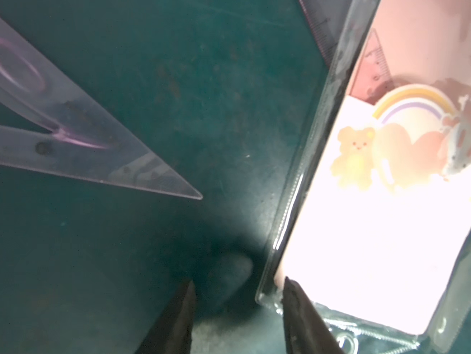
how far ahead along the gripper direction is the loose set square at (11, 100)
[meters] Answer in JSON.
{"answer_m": 0.019}
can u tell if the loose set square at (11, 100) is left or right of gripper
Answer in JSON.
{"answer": "left"}
